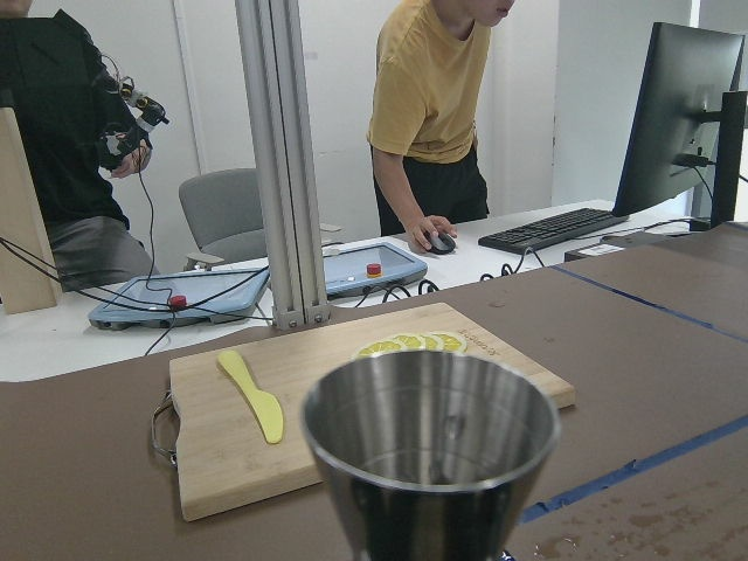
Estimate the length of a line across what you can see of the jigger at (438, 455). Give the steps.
Actual span: about 4.1 cm
Edge pixels: (314, 455), (547, 455)
Apparent span = 547 - 314 = 233 px
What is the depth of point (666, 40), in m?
0.866
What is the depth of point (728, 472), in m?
0.384
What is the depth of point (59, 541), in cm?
36.4
